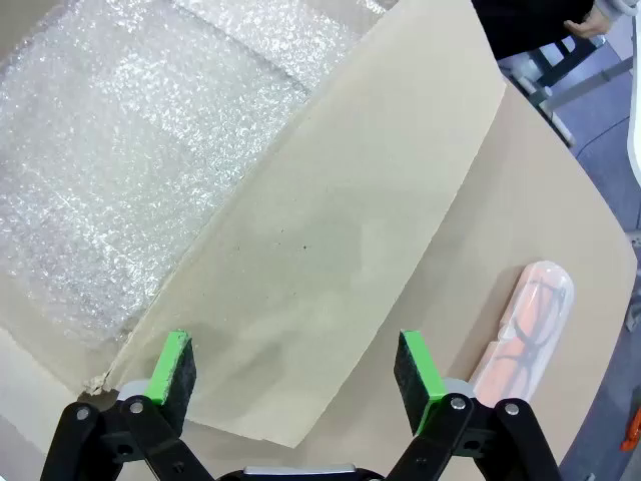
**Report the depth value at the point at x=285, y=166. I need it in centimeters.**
15.6 cm

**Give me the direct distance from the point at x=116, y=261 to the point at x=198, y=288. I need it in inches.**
3.9 in

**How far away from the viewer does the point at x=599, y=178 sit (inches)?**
65.0 in

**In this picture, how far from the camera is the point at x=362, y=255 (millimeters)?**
198 mm

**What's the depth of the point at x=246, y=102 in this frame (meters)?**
0.238 m

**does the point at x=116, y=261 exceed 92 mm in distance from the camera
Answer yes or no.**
Yes

